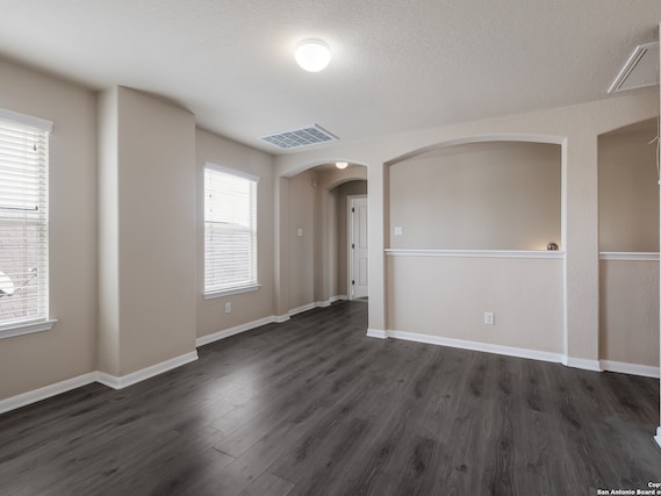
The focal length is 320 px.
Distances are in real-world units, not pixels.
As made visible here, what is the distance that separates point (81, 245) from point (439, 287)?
373 centimetres

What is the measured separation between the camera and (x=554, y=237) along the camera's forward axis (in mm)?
4592

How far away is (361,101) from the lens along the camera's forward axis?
305 centimetres

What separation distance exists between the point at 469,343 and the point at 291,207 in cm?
332

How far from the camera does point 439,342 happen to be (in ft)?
12.8

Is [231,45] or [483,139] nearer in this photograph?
[231,45]

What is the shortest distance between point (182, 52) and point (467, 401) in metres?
3.31

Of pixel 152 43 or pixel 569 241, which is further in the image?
pixel 569 241

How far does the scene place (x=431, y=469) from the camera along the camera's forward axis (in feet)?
5.68

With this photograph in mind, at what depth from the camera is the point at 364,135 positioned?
4020 mm

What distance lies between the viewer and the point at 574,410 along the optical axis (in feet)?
7.72

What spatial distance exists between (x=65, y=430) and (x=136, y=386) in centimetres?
65

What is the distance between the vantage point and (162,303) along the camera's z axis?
3046 mm

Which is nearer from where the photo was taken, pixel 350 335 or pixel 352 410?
pixel 352 410

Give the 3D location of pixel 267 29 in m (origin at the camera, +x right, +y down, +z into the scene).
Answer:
(-0.40, -1.37, 2.00)

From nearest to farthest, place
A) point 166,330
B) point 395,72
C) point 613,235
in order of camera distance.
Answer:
point 395,72 < point 166,330 < point 613,235

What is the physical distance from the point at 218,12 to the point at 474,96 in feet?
7.43

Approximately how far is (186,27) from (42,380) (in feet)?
9.31

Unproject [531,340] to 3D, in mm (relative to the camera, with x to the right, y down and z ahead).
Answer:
(2136, 991, 3446)

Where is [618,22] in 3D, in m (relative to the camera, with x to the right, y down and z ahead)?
(1.74, -1.37, 1.97)

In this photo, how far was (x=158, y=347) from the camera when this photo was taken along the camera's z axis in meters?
3.01

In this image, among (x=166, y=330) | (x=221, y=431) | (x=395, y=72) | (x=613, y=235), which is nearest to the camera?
(x=221, y=431)

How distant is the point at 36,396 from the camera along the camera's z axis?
244 cm
